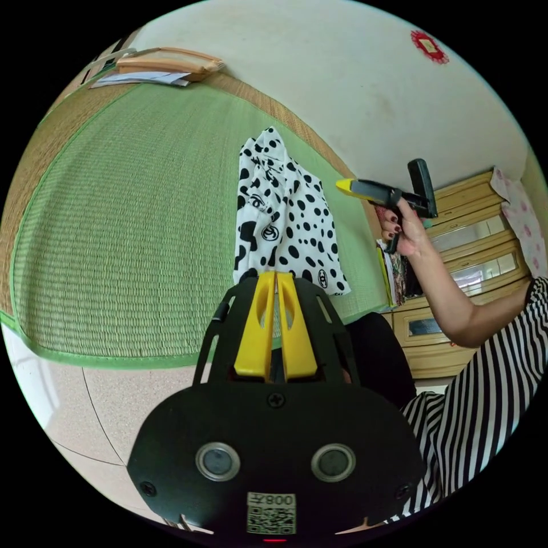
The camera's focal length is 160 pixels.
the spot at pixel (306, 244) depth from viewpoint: 32.7 centimeters
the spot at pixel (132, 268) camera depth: 13.5 centimeters
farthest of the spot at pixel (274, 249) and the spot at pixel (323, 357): The spot at pixel (274, 249)
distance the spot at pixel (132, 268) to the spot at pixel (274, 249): 20.0 centimeters
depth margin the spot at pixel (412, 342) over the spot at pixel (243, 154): 97.9 centimeters
